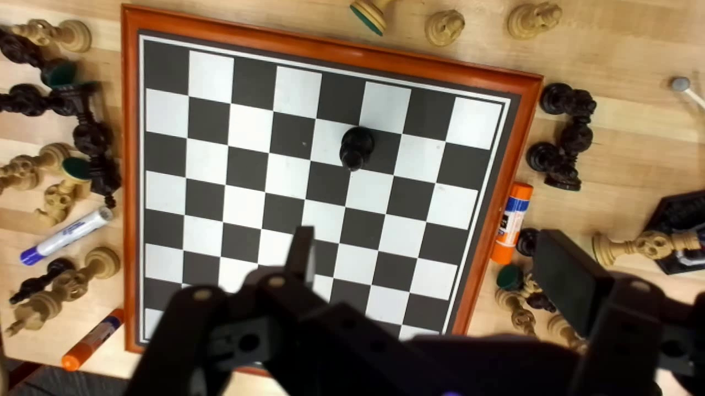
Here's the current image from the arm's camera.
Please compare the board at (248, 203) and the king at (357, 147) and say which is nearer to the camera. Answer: The king
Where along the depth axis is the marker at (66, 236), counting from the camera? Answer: ~0.431m
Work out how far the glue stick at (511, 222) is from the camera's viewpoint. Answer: ~0.385m
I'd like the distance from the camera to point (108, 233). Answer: ~0.442m
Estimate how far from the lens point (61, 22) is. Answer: ~0.374m
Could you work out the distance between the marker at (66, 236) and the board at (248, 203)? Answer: ~0.207m
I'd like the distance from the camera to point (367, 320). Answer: ~0.091m
